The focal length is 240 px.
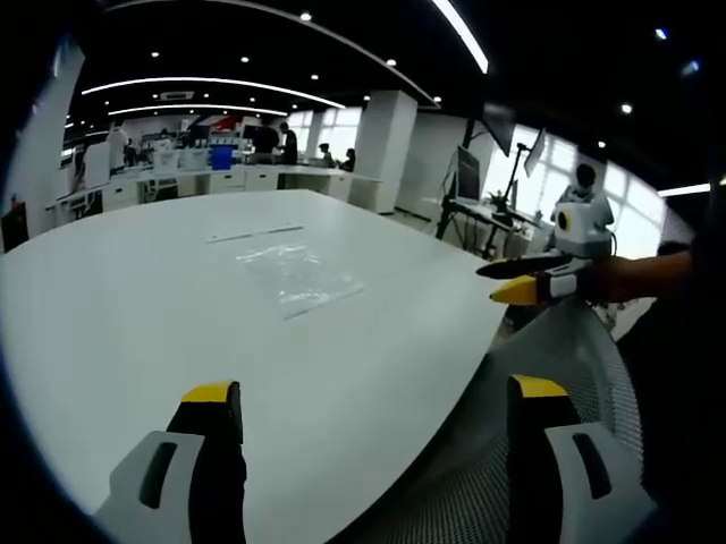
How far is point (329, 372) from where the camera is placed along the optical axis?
0.846 feet

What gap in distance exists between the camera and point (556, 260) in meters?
0.245

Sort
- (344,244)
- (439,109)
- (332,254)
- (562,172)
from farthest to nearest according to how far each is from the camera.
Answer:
(439,109)
(562,172)
(344,244)
(332,254)

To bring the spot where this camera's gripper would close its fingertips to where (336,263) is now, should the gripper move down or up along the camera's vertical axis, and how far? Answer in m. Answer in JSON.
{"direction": "up", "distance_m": 0.071}

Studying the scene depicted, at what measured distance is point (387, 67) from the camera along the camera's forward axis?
2.768 metres

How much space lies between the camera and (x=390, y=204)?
5092 mm

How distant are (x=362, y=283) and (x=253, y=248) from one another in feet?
0.870

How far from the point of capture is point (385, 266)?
0.565 m

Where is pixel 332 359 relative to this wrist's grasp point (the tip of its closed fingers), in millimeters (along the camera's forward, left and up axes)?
(153, 43, -55)

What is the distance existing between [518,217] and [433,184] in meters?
3.642

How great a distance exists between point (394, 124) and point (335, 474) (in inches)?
204.48

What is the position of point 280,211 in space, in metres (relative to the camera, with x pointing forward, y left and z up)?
(0.828, 0.331, 0.229)

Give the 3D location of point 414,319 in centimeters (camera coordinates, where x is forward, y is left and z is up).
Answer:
(39.4, -7.5, -7.7)

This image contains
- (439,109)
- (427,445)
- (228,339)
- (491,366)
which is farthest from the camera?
(439,109)

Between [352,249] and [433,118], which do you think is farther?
[433,118]

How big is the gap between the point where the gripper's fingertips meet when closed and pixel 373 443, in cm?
12.7

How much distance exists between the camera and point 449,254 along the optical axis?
761 mm

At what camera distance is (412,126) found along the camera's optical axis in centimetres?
455.4

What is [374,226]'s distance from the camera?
88.3 cm

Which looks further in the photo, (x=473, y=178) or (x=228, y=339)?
(x=473, y=178)

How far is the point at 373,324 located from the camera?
0.357 metres

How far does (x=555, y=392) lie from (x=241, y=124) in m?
7.908

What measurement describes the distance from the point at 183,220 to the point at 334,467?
78.0 cm

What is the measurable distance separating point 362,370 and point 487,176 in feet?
15.836

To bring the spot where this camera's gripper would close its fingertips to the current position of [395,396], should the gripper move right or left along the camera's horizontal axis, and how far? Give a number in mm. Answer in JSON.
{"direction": "right", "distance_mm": 31}

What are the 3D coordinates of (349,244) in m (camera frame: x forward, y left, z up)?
(0.654, 0.055, 0.079)
